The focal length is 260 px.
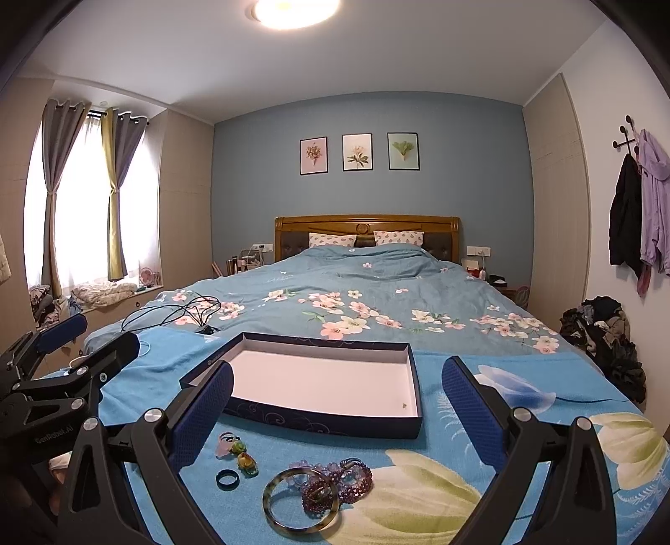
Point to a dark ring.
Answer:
(228, 478)

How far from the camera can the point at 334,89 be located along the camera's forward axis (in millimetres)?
2026

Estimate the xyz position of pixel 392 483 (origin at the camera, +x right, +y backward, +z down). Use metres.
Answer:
(0.050, -0.177, 0.170)

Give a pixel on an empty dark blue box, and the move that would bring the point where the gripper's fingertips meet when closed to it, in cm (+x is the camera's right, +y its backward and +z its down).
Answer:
[322,423], offset (-1.5, -11.2, 10.1)

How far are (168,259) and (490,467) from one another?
2.82 metres

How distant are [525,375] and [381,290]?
88.8 cm

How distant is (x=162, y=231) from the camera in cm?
210.2

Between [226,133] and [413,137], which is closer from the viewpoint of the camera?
[413,137]

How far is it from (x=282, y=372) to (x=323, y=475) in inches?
8.36

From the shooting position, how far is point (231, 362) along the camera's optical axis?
39.4 centimetres

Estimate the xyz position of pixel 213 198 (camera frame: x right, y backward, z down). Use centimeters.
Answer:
(-150.0, -274.3, -112.6)

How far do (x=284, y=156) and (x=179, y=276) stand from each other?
1.70 meters

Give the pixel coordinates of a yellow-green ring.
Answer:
(246, 463)

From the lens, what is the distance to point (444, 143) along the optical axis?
202.1 centimetres

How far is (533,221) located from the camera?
6.380 ft

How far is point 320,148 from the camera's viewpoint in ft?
7.61

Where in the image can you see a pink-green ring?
[229, 444]

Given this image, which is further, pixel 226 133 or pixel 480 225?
pixel 226 133

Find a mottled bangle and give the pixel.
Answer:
(301, 503)

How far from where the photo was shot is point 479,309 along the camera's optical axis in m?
0.94

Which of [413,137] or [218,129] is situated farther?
[218,129]

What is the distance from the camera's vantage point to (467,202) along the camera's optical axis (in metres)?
2.10
